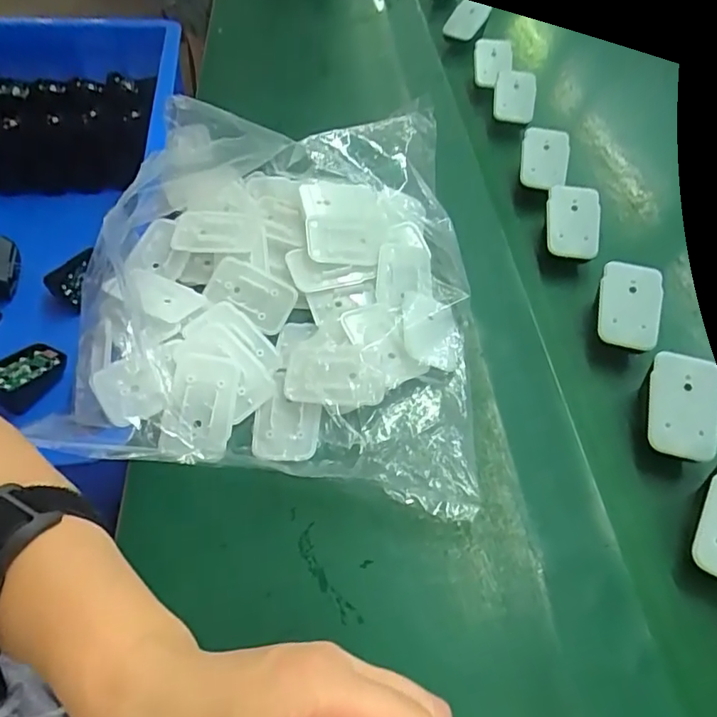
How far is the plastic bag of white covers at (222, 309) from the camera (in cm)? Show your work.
Endpoints: (22, 430), (471, 430)
Actual size ≈ 31.9 cm
Apparent size = 471 − 22 = 449 px
Focal length ≈ 540 px
Distance from the camera = focal length × actual size / apparent size = 540 × 31.9 / 449 = 38.4 cm
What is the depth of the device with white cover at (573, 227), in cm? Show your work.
Endpoints: (573, 186), (573, 259)
Actual size ≈ 6.1 cm
Apparent size = 259 − 186 = 73 px
Distance from the camera = focal length × actual size / apparent size = 540 × 6.1 / 73 = 45.1 cm
